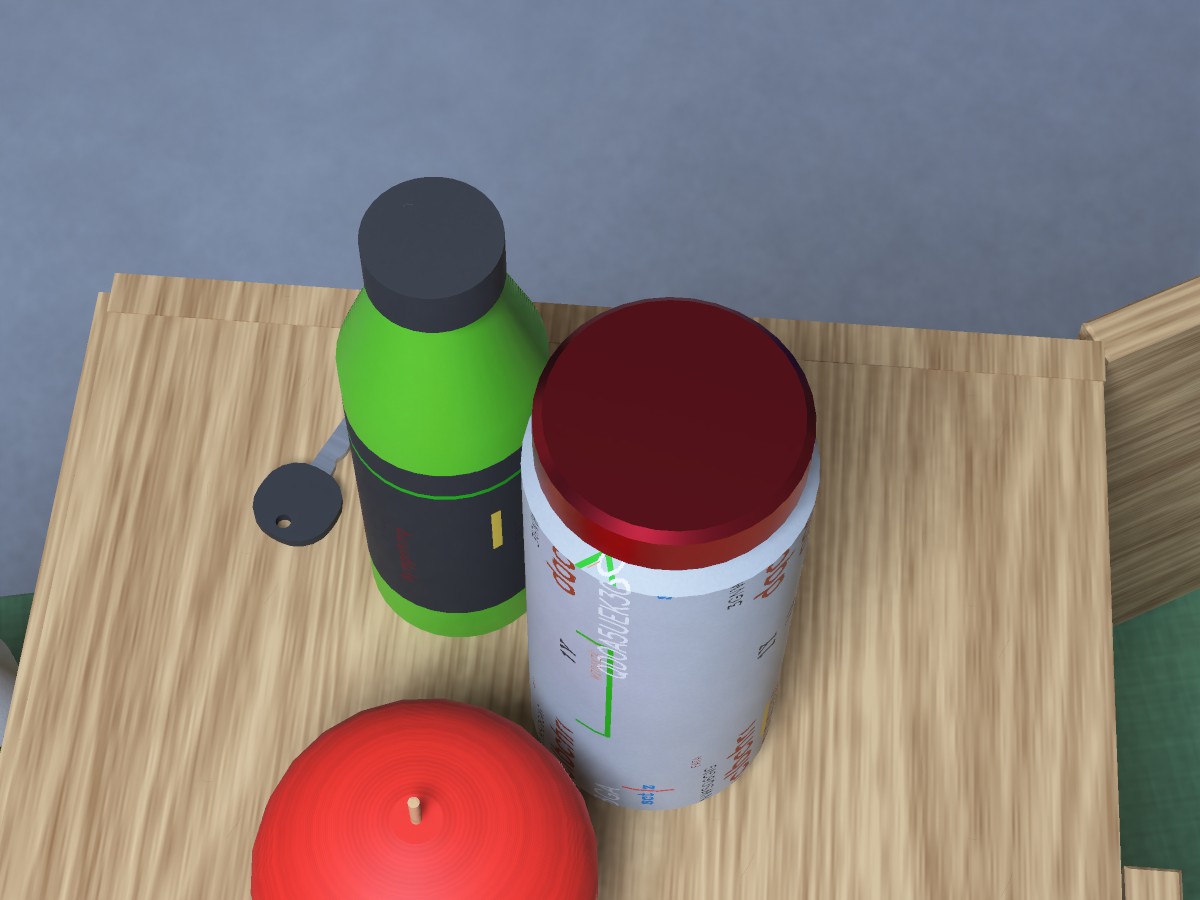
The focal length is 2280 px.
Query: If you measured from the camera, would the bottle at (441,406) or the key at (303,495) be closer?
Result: The bottle.
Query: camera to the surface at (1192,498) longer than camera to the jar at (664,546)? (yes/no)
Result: yes
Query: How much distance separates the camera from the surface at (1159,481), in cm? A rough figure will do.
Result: Around 73 centimetres.
